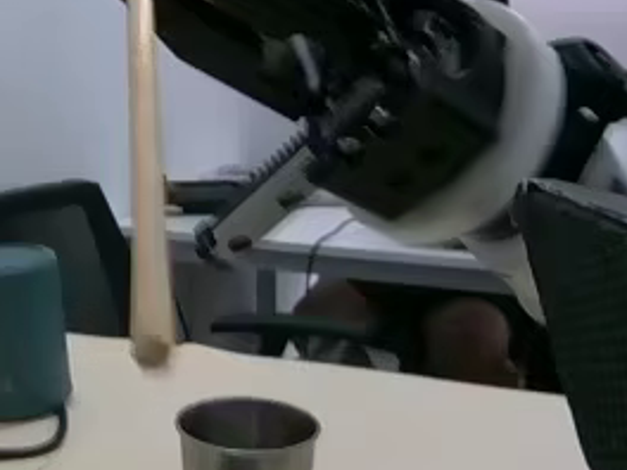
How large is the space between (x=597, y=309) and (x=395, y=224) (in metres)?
0.17

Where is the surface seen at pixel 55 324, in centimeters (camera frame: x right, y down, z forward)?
(-18.8, 6.6, 66.8)

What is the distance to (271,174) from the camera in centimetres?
28.0

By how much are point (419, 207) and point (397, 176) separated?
0.01 meters

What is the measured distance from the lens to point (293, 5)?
0.23m

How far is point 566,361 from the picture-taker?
0.10 meters

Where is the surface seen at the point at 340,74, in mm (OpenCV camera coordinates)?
(6, -42, 249)

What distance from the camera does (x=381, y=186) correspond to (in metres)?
0.26

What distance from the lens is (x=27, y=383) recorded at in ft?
2.14

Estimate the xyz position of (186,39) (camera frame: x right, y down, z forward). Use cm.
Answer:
(-3.4, -5.2, 24.4)

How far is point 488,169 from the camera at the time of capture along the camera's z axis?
260 millimetres

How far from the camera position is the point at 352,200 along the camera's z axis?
261 mm

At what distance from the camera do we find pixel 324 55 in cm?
24.6

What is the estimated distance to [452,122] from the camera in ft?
0.82

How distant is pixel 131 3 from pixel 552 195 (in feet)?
0.39

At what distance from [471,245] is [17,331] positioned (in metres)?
0.45

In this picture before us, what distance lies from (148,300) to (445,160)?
0.14 m
